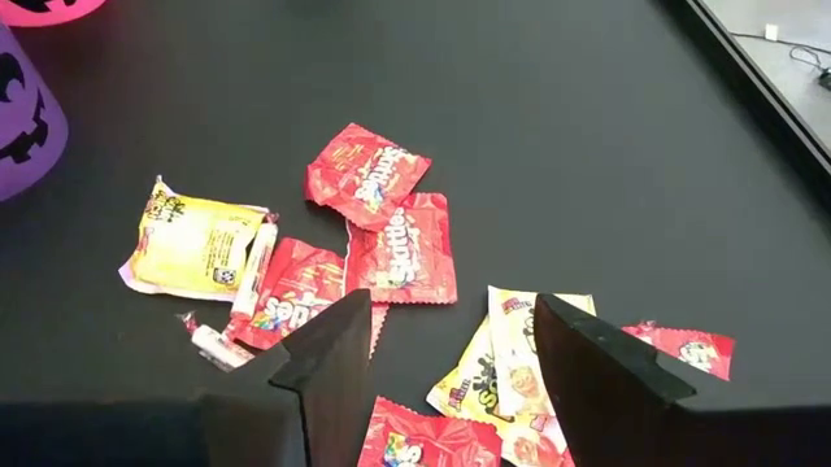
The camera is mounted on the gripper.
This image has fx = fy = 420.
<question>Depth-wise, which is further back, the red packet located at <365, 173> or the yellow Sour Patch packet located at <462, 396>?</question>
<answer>the red packet</answer>
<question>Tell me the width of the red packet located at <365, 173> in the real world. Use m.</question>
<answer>0.07 metres</answer>
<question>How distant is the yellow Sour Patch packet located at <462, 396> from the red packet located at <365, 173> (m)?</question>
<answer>0.16 metres</answer>
